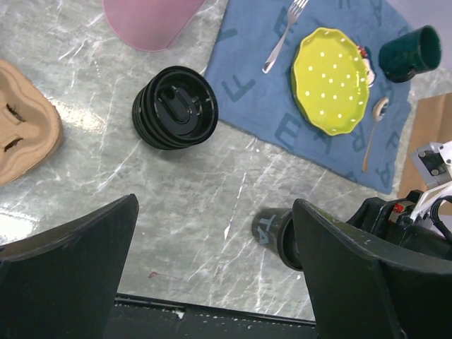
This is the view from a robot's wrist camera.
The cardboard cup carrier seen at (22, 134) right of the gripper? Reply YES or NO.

NO.

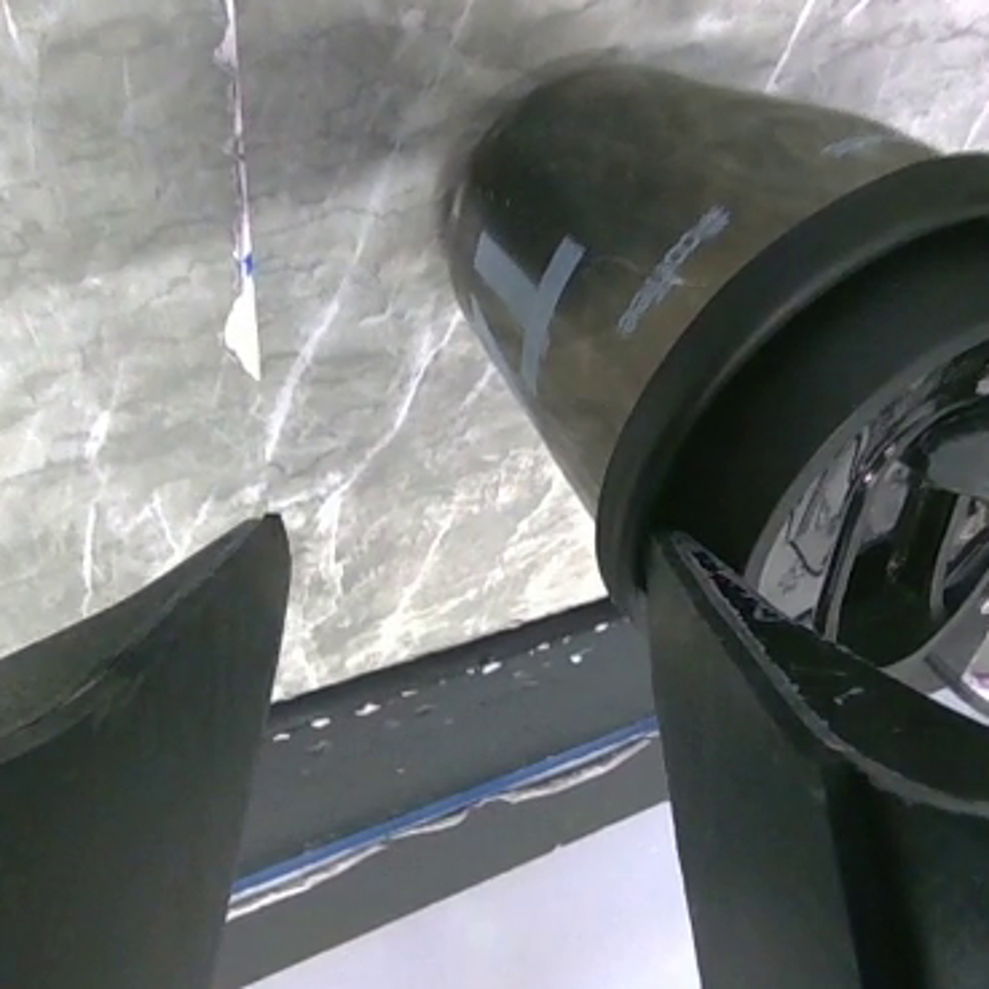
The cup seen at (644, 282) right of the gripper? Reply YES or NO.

YES.

